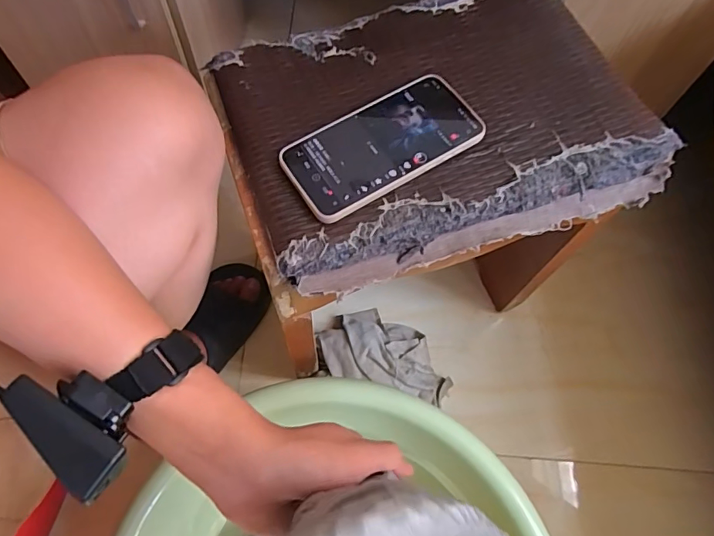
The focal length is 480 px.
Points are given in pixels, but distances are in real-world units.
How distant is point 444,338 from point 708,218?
47.4cm

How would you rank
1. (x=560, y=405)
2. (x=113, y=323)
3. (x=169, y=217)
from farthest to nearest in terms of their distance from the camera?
1. (x=560, y=405)
2. (x=169, y=217)
3. (x=113, y=323)

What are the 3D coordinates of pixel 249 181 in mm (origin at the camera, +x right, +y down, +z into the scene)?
(-94, -75, 408)

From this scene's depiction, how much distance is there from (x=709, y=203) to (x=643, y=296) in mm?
182

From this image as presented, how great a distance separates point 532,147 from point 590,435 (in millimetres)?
510

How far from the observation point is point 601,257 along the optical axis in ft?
2.808

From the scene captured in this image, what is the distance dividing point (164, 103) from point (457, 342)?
60.2 centimetres

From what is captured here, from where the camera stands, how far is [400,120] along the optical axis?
417 millimetres

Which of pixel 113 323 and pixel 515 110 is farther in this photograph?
pixel 515 110

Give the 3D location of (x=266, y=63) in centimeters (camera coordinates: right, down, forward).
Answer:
(-8.8, -19.7, 45.5)

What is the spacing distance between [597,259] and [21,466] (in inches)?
33.64

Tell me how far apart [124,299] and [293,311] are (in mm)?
201

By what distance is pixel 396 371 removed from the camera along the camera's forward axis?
2.319ft

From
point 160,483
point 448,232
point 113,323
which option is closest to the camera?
point 113,323

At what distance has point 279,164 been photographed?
0.397m

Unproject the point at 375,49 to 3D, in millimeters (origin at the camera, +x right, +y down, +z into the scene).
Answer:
(17, -212, 467)

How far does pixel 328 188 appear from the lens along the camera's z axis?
0.386 m

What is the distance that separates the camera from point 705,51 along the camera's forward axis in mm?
711

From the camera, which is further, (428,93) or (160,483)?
(160,483)

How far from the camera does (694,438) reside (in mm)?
751

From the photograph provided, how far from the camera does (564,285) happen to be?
0.843 metres

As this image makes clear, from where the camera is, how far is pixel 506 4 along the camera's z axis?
0.502m

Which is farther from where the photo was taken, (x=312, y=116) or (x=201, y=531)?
(x=201, y=531)
